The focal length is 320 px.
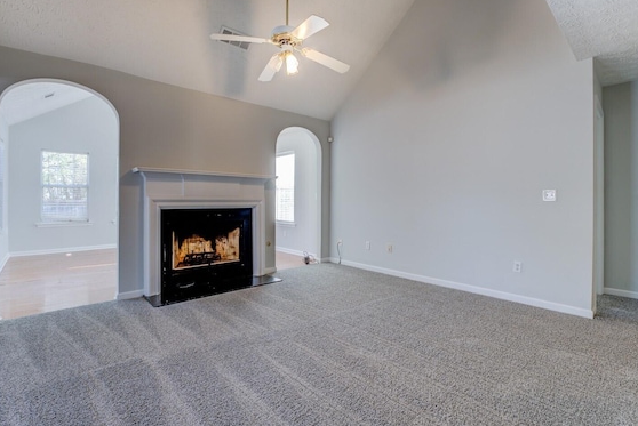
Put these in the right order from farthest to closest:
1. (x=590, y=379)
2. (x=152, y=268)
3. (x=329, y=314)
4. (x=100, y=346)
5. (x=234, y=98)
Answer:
(x=234, y=98) → (x=152, y=268) → (x=329, y=314) → (x=100, y=346) → (x=590, y=379)

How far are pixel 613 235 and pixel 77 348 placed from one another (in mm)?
5677

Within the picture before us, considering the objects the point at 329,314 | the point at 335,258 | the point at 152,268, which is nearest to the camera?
the point at 329,314

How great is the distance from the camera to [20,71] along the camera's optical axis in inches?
124

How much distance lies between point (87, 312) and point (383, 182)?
4.03 metres

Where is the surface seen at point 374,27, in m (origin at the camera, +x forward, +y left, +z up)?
(4.52, -0.78, 2.60)

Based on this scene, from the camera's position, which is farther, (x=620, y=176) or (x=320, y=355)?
(x=620, y=176)

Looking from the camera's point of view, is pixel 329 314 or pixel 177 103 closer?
pixel 329 314

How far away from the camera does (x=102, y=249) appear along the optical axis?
782 centimetres

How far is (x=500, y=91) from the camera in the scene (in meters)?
3.67

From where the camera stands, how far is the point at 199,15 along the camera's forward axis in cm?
349

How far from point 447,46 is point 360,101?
155 cm

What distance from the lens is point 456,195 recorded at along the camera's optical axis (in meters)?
4.09

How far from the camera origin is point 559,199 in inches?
128

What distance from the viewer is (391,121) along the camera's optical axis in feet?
15.9

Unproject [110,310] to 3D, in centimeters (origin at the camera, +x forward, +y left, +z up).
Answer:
(342, 218, -102)

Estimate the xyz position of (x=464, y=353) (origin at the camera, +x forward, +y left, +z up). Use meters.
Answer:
(2.39, -1.10, -1.06)

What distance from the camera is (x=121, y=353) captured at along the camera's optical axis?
2.44 meters

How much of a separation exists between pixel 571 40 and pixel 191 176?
4.22 metres

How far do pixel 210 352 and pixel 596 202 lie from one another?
413cm

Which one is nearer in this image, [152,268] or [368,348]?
[368,348]

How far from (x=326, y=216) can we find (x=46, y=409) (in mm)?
4494

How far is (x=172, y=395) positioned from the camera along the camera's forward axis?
1900mm
